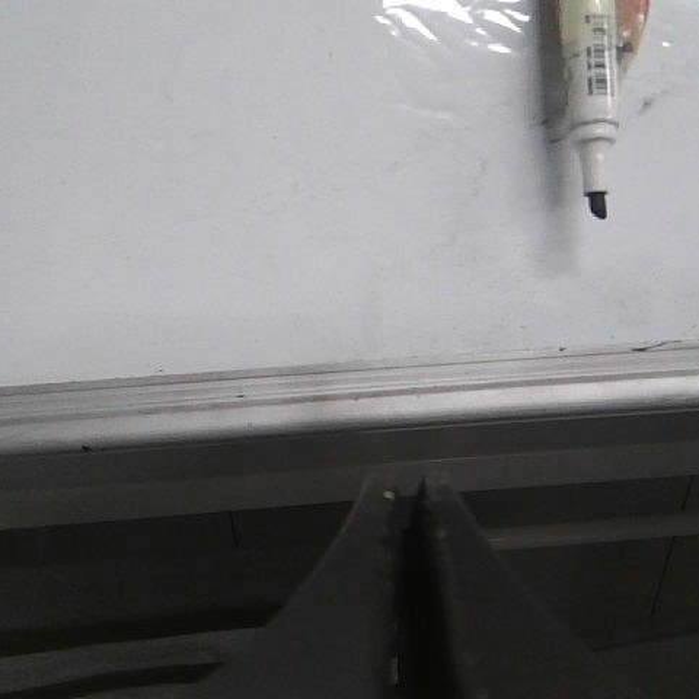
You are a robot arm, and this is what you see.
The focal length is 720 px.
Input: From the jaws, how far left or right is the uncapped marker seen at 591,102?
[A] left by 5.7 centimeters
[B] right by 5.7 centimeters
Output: B
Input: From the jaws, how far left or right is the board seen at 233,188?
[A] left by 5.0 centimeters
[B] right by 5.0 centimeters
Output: A
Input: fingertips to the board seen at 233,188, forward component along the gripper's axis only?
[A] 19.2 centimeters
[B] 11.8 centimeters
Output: B
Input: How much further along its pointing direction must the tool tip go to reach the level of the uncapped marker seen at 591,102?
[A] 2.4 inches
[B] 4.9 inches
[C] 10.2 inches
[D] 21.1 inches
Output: B
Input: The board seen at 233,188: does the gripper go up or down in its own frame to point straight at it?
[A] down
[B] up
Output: B
